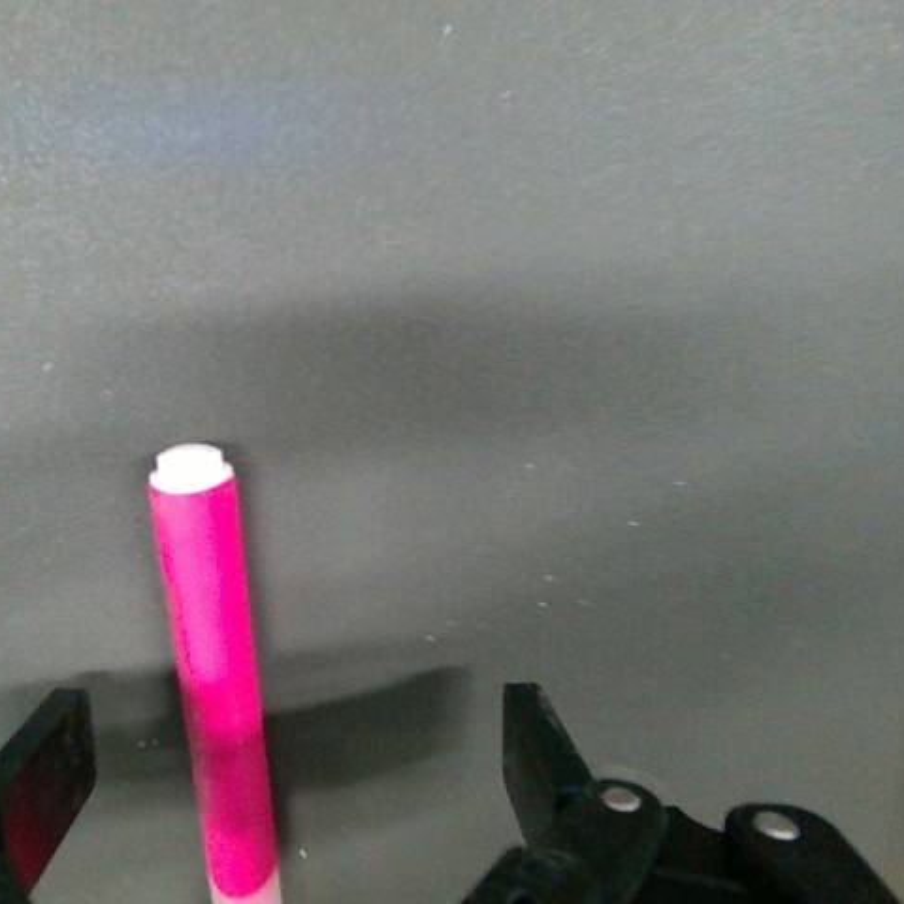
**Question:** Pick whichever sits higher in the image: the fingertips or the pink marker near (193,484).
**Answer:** the pink marker near (193,484)

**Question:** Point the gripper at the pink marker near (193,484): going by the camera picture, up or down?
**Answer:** up

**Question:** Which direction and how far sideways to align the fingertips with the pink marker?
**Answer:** 1.8 cm left

